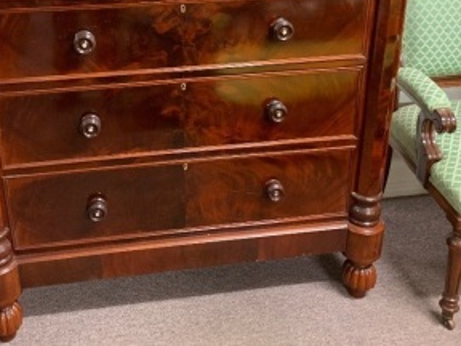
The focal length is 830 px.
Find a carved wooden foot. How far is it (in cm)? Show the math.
Location: (362, 245)
Edges: (357, 297), (368, 197)
Span in the image = √((368 − 357)² + (297 − 197)²) = 101 px
Actual span ≈ 26.8 cm
Depth = focal length × actual span ÷ span in the image = 830 × 26.8 ÷ 101 = 220.2 cm
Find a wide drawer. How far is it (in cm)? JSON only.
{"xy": [175, 34], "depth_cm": 198.5}
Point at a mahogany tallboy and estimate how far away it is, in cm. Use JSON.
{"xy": [168, 36], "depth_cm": 198.4}
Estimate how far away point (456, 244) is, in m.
2.13
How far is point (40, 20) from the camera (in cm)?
192.3
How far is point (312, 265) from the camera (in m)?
2.49
